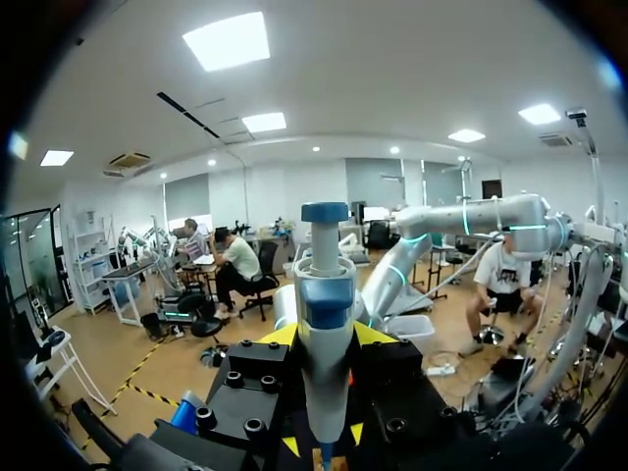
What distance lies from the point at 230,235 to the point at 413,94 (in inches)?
110.84

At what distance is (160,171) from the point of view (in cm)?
334.4

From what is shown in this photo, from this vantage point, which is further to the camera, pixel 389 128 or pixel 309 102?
pixel 389 128

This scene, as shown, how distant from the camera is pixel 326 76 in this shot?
1.598m

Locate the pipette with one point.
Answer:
(327, 314)

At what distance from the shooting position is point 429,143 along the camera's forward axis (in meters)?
3.631

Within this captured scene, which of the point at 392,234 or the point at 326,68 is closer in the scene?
the point at 326,68

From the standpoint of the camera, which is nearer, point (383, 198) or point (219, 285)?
point (219, 285)

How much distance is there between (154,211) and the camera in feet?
14.809

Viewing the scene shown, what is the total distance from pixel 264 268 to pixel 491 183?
22.413 ft

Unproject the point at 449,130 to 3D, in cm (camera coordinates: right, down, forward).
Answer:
(234.4, -212.4, 291.8)

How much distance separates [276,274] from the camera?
3.973 meters

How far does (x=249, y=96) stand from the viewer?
71.33 inches

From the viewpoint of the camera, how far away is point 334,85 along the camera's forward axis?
1809 mm

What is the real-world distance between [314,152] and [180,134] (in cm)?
298.0

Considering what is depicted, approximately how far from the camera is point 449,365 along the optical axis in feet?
4.067

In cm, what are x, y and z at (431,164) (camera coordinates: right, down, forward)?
(328.3, -247.0, 541.3)

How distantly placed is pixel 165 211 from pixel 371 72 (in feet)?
20.430
